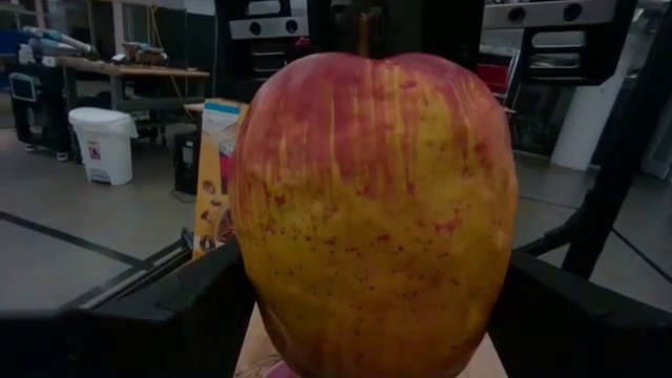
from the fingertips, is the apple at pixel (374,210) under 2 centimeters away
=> no
